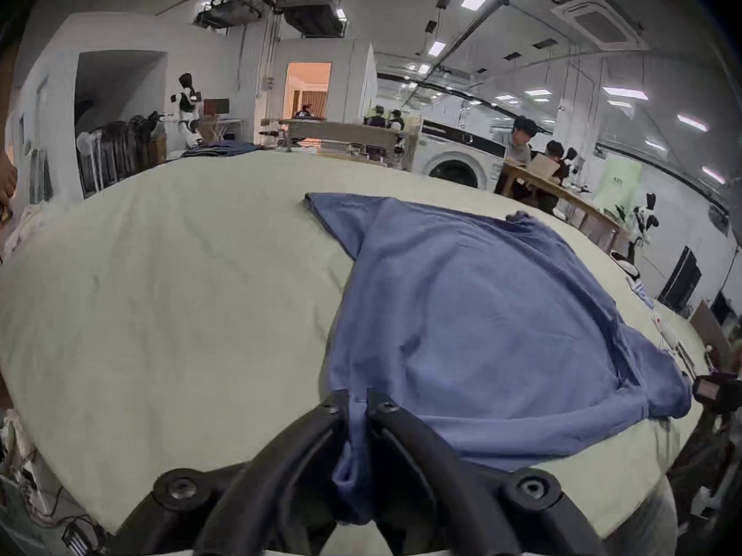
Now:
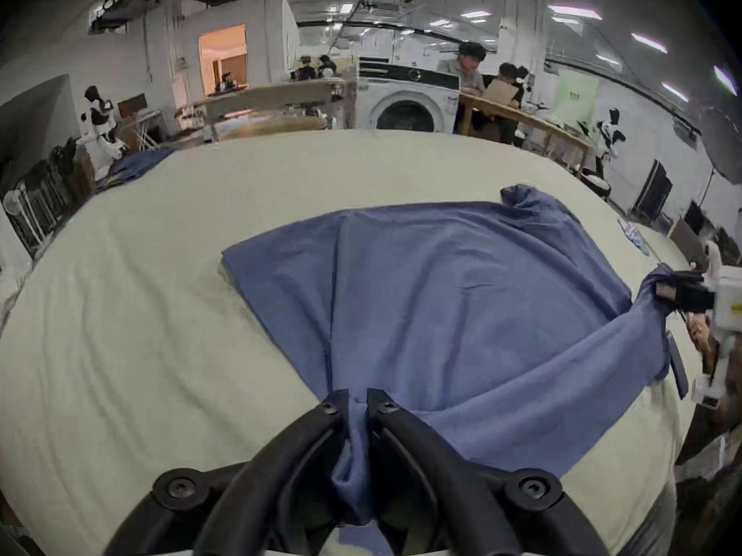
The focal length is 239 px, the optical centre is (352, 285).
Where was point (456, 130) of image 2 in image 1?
[495, 193]
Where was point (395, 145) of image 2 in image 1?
[437, 186]
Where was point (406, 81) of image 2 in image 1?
[459, 143]
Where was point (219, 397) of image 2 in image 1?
[287, 241]
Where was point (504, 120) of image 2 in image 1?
[544, 196]
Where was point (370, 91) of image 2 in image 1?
[427, 147]
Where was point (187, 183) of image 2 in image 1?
[275, 167]
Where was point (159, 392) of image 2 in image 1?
[242, 234]
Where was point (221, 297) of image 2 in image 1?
[300, 212]
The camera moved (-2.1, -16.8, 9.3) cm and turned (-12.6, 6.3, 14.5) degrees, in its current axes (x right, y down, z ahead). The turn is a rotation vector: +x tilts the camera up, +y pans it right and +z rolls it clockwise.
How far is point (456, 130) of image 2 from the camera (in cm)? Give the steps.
Match in image 1: (495, 193)
Lens distortion: too large to triangulate
Depth by eye ≈ 123.3 cm
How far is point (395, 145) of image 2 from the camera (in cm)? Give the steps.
Match in image 1: (437, 186)
Lens distortion: too large to triangulate
Depth by eye ≈ 59.4 cm
